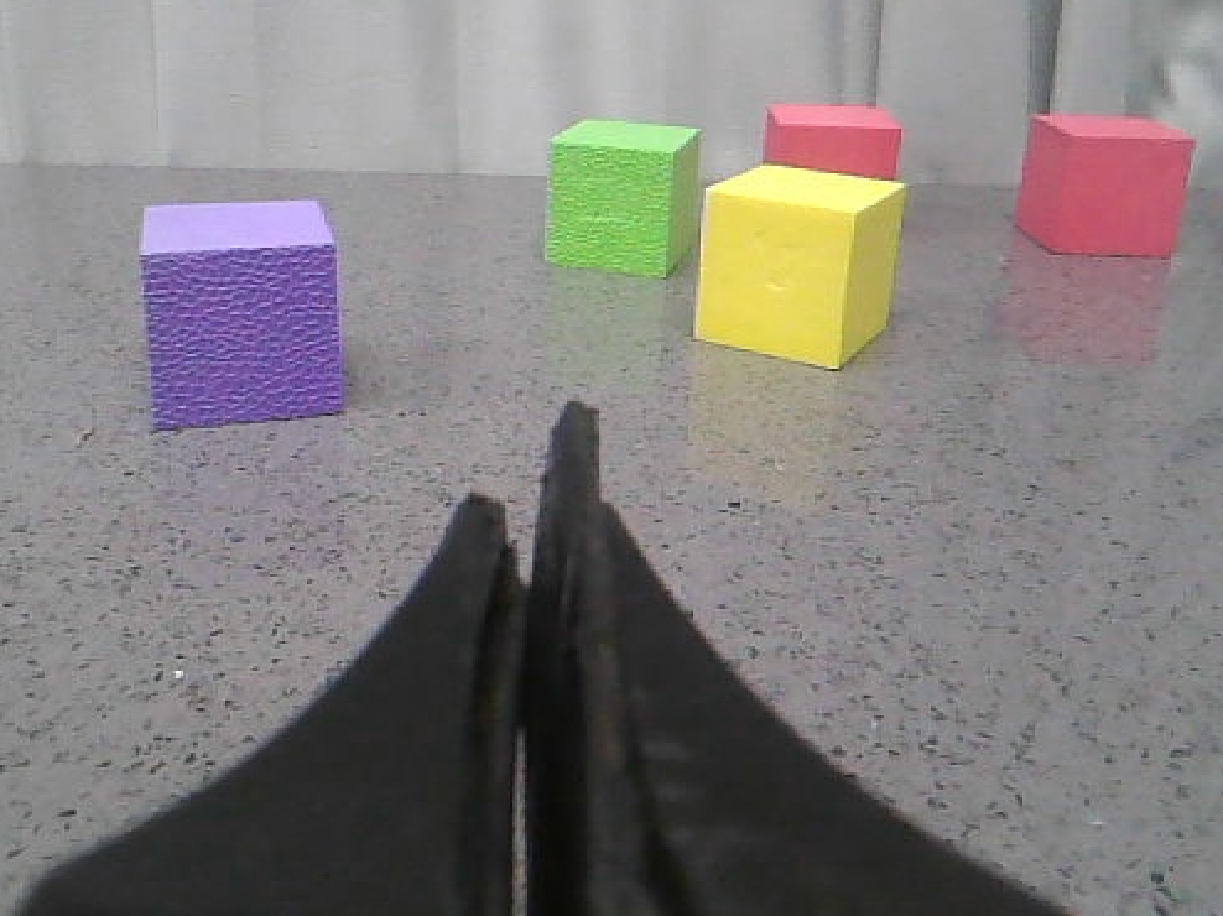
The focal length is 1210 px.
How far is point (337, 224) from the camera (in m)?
0.64
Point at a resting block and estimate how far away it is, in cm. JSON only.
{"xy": [1100, 174], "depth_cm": 60.5}
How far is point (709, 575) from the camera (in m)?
0.32
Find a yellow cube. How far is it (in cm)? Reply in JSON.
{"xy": [798, 241], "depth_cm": 45.3}
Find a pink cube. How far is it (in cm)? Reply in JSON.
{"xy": [852, 142], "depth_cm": 61.5}
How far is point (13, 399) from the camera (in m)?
0.42
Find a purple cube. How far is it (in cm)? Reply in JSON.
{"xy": [236, 273], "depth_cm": 38.4}
